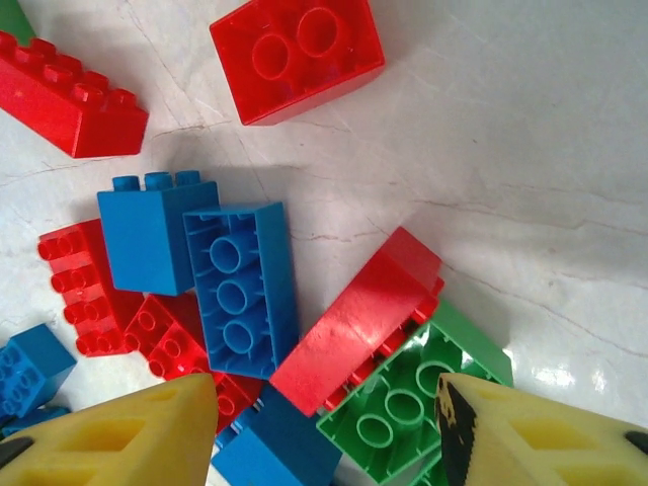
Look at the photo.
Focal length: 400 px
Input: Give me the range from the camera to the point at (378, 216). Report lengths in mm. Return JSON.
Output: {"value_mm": 141}
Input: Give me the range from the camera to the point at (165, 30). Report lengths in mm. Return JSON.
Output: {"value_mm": 154}
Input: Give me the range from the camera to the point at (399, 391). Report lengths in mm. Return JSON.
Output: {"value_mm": 130}
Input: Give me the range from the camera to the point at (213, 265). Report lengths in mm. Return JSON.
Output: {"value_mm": 154}
